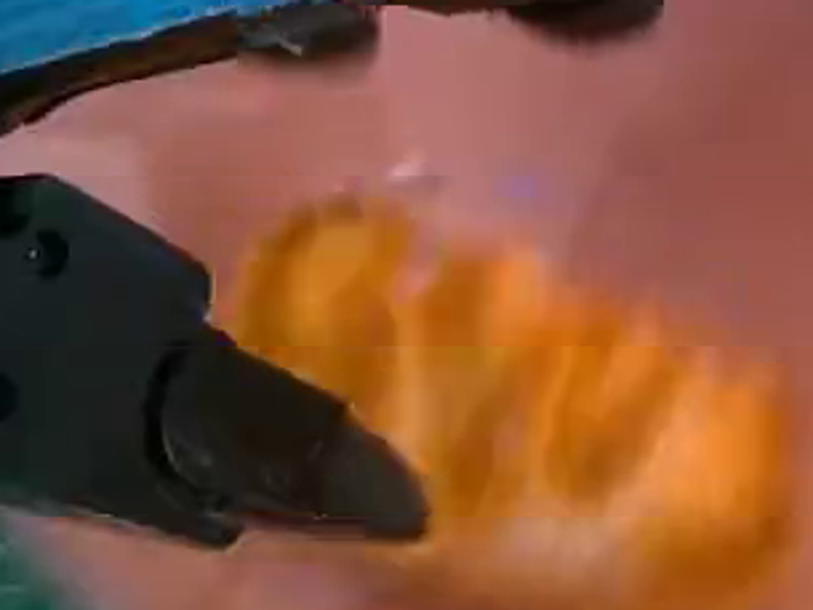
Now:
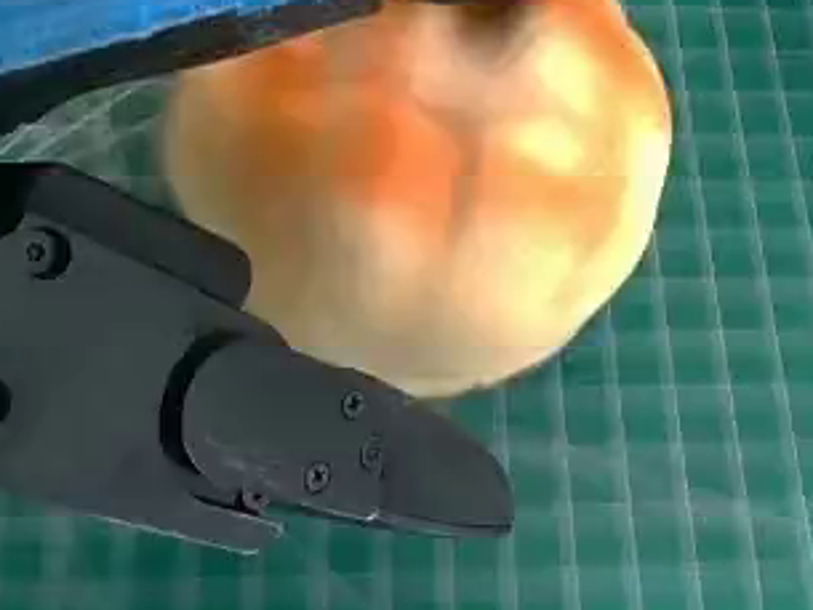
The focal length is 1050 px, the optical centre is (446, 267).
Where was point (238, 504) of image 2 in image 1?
on the gripper
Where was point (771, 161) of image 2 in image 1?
out of view
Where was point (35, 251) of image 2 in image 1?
on the gripper
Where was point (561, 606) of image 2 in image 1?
out of view
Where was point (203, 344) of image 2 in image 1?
on the gripper
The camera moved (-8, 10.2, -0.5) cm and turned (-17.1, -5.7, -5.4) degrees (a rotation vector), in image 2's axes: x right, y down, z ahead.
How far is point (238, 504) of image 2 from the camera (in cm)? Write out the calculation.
Same point in image 1: it moves with the camera, so can't triangulate
Depth ≈ 9.2 cm
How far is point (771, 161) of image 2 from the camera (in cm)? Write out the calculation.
Same point in image 1: out of view, so can't triangulate
Depth ≈ 19.5 cm
